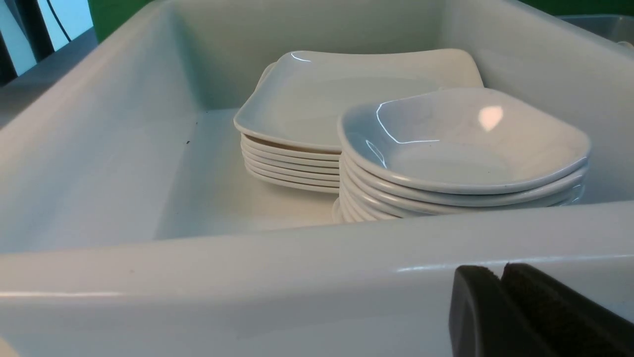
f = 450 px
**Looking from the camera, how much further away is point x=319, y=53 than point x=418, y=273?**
42.8 centimeters

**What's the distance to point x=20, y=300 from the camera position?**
14.0 centimeters

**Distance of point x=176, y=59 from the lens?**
54.3 centimeters

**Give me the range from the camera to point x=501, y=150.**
27.9 centimeters

